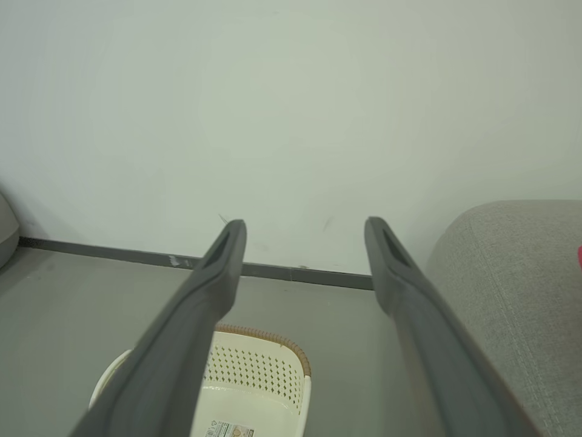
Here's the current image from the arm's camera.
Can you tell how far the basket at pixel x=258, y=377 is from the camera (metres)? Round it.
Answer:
Close to 0.53 m.
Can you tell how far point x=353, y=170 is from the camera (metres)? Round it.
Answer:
Close to 0.57 m.
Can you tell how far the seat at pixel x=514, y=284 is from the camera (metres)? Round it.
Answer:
Close to 0.29 m.
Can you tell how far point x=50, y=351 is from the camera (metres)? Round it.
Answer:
Close to 0.67 m.
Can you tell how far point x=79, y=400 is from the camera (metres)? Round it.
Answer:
Close to 0.57 m.
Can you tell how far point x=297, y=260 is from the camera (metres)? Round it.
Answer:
Close to 0.74 m.
